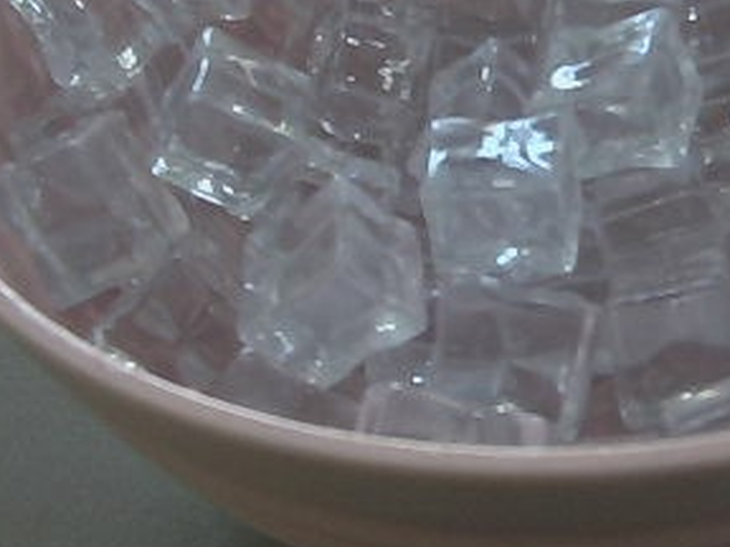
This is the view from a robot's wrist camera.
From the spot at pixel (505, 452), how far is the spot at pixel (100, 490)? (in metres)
~0.141 metres
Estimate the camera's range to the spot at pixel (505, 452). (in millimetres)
~117 millimetres
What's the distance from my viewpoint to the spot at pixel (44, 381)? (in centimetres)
~26.0 centimetres
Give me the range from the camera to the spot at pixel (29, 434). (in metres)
~0.251 metres
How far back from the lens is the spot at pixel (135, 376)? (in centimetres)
~13.0 centimetres
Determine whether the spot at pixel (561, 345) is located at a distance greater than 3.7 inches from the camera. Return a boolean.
true
